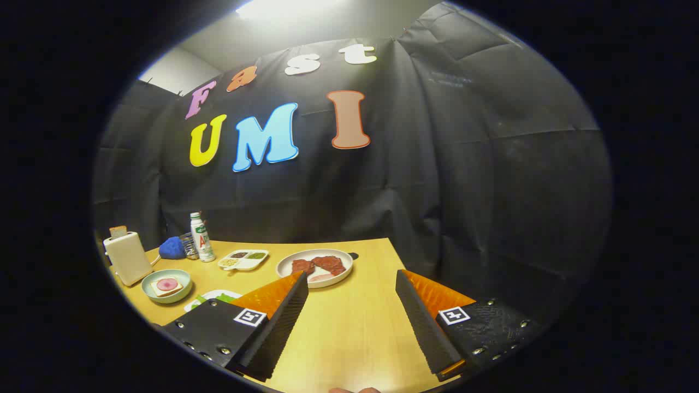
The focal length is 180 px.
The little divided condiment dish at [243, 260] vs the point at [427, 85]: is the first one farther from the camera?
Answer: No
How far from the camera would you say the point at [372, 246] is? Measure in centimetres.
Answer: ~58.5 centimetres
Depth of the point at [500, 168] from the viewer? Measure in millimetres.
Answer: ~470 millimetres
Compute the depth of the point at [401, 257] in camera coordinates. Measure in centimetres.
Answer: ~68.3 centimetres
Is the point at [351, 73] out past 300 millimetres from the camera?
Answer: Yes
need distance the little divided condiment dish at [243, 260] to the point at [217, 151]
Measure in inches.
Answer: ~25.4 inches
